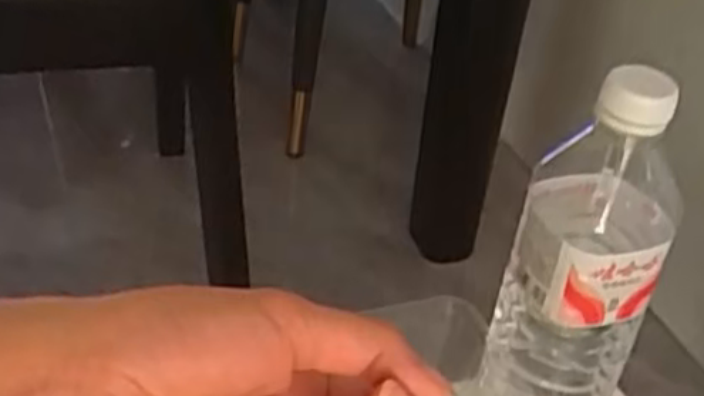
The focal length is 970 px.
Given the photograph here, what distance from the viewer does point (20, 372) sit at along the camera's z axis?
0.260 m

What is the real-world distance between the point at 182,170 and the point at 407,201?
30.0 cm

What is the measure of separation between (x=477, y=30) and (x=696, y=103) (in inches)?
11.64

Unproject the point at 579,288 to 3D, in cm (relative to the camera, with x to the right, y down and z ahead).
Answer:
(10.7, 4.2, 46.1)

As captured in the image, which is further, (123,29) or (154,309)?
(123,29)

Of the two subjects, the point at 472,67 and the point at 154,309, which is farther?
the point at 472,67

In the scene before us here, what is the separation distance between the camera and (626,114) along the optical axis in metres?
0.421

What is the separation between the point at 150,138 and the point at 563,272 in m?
0.887

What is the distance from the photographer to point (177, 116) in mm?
1191

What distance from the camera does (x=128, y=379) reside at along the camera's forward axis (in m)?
0.264

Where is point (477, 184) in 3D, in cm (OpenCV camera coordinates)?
(15.9, -1.7, 124.0)

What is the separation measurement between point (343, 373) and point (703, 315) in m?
0.824

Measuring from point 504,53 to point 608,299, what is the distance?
0.708 m

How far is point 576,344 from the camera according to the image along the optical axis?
1.607ft

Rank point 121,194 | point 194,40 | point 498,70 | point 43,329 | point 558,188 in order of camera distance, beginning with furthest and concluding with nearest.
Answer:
point 121,194
point 498,70
point 194,40
point 558,188
point 43,329

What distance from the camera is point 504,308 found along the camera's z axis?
551 millimetres

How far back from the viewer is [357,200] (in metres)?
1.281

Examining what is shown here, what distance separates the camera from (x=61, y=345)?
0.264m

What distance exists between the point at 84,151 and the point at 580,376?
963 mm

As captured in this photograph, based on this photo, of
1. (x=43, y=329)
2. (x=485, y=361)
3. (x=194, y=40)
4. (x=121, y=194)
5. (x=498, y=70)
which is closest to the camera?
(x=43, y=329)

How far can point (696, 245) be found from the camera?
40.24 inches

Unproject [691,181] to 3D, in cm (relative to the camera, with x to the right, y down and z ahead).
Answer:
(34.7, -1.7, 100.4)

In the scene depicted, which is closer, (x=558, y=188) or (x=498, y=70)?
(x=558, y=188)
